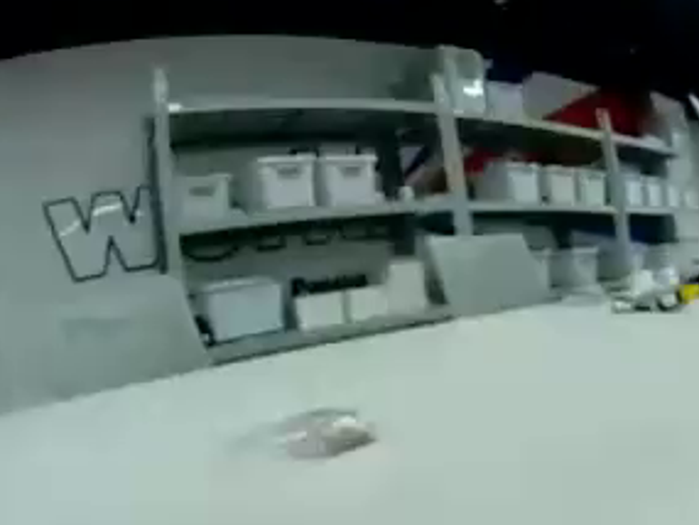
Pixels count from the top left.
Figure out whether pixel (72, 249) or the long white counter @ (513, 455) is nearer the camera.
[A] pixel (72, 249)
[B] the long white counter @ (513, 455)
B
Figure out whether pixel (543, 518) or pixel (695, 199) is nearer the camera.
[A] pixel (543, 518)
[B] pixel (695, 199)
A
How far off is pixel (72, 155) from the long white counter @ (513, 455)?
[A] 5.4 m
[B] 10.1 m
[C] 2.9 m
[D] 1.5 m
C
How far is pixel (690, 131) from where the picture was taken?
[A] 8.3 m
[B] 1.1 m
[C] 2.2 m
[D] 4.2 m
D
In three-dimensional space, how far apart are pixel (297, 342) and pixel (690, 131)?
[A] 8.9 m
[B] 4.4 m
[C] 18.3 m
B
